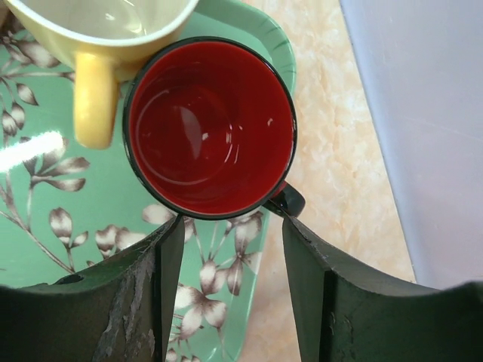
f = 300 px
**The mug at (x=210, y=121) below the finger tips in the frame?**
No.

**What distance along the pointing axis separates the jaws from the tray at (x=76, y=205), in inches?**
1.5in ahead.

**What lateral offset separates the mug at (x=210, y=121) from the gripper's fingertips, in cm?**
Close to 1.8cm left.

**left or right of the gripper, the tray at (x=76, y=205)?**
Looks like left.

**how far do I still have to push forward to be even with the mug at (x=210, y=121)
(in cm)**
8.4cm along the approach axis.

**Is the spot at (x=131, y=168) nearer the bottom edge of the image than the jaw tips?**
No.

